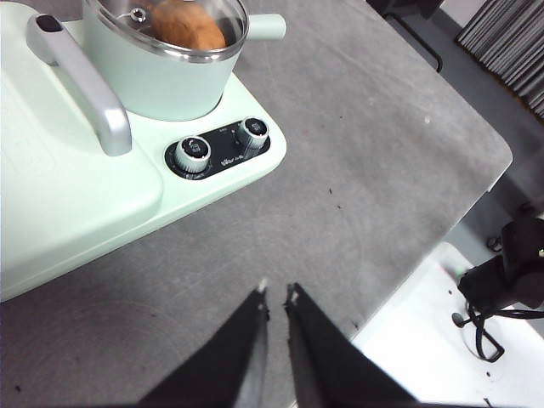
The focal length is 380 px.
farther from camera: the spot at pixel <438, 76> or the spot at pixel <382, 123>? Reply in plain English. Out of the spot at pixel <438, 76> and the spot at pixel <382, 123>, the one further from the camera is the spot at pixel <438, 76>.
Between the spot at pixel <507, 76> and the spot at pixel <461, 214>, what's closest to the camera? Reply in plain English. Depth-wise, of the spot at pixel <507, 76> and the spot at pixel <461, 214>, the nearer is the spot at pixel <461, 214>.
Roughly how far is the spot at pixel <438, 76> from the spot at pixel <461, 214> in the actual scene? Reply in plain English. From the spot at pixel <438, 76> to the spot at pixel <461, 214> it is 395 millimetres.
how far away is the spot at pixel <54, 320> from the camera in this shot
Reply in plain English. Measured from the camera, the spot at pixel <54, 320> is 325 millimetres away.
How long would a straight line from the spot at pixel <185, 56> to the spot at pixel <507, 76> be? Reply in plain English. The distance from the spot at pixel <185, 56> to the spot at pixel <507, 76> is 3397 millimetres.
